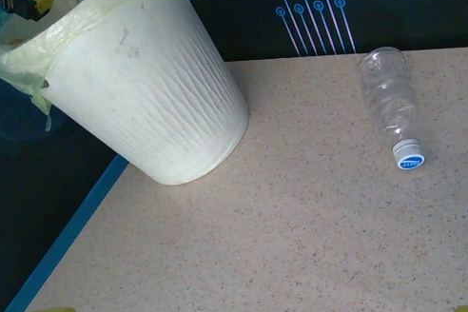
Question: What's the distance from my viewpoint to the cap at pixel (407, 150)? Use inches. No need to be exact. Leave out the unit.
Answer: 16

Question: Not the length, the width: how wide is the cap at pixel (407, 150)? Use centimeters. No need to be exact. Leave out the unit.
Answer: 3

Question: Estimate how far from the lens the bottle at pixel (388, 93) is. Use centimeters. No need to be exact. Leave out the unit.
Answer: 44

